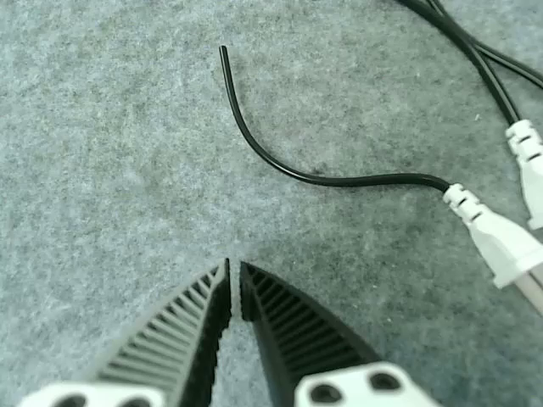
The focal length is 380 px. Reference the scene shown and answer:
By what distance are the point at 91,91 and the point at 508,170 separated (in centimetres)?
17.3

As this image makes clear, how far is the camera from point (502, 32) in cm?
15.7

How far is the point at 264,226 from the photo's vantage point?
5.80 inches

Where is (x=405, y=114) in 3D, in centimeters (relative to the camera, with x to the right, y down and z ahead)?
(5.6, -3.3, 15.2)

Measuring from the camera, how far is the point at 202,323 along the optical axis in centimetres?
9.4

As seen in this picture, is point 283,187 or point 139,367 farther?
point 283,187

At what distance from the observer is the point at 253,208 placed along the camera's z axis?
0.150m

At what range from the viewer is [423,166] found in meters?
0.147

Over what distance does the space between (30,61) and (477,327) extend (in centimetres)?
21.6

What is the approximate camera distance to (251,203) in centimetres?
15.0

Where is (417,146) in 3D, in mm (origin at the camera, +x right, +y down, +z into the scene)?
(60, -20, 149)

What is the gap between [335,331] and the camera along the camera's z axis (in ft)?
0.300

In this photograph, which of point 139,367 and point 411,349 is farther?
point 411,349

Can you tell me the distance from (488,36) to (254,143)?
0.343 ft

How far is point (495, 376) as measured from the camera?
0.127 m

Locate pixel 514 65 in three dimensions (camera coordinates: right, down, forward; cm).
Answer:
(9.8, -5.2, 15.1)

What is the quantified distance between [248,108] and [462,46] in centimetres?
9.0

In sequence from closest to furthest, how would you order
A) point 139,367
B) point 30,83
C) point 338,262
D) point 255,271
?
point 139,367, point 255,271, point 338,262, point 30,83

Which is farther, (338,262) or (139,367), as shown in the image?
(338,262)

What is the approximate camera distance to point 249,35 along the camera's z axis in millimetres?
170

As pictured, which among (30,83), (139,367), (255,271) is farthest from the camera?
(30,83)

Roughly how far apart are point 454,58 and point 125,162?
0.461 feet

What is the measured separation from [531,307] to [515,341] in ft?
0.042
